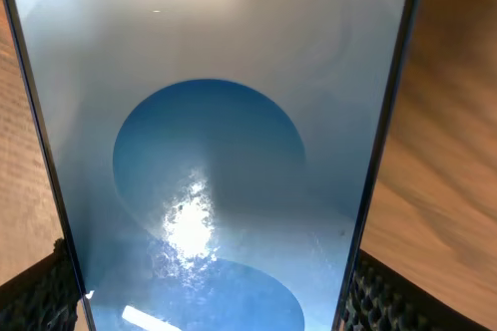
wrist image vertical delta from the tool axis to the phone (centimetres; count down as positive) = -5.7
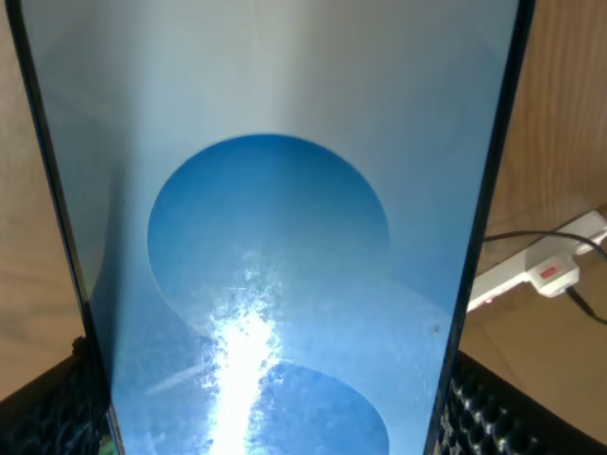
wrist image vertical delta from the tool axis to the phone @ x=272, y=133 (centimetres; positive means down) = -5.6
